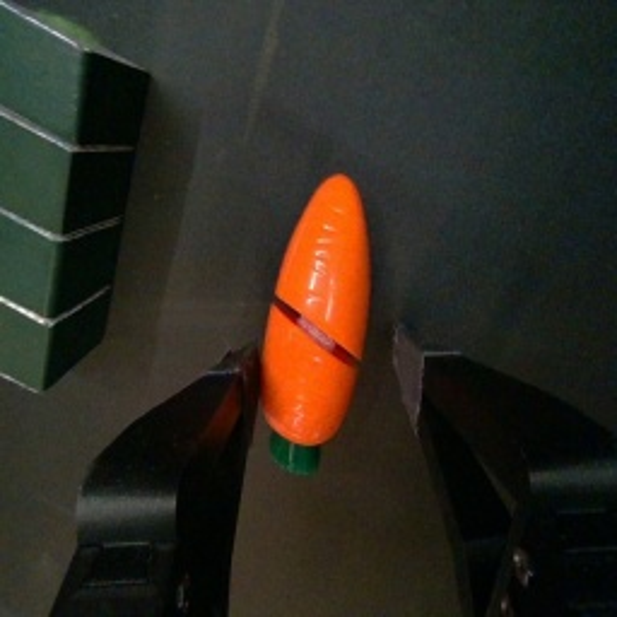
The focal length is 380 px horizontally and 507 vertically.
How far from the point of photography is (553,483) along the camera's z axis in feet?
0.23

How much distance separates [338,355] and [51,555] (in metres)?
0.18

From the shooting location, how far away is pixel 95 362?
167mm

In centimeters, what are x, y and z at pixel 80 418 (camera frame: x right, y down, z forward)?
(-10.6, 3.8, 17.5)

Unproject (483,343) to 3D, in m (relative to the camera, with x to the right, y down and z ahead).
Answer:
(0.069, 0.010, 0.149)

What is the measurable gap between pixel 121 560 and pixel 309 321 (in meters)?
0.07

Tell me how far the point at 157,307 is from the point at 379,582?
0.14 meters

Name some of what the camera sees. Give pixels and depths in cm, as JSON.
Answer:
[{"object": "carrot", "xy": [321, 314], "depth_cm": 12.3}, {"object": "black table", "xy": [509, 145], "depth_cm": 13.2}, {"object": "dark green block", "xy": [49, 206], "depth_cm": 11.2}]

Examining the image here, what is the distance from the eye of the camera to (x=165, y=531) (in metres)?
0.07

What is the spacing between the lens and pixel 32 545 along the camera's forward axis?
19.7 cm

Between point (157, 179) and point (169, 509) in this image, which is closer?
point (169, 509)

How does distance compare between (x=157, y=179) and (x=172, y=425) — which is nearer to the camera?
(x=172, y=425)

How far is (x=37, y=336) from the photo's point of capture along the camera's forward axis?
123 mm

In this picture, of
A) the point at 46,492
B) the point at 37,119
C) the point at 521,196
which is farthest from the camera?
the point at 46,492

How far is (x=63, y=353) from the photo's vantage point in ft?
0.44

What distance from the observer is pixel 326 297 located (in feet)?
0.40

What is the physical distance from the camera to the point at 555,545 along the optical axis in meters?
0.07

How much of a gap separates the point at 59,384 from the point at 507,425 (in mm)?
181
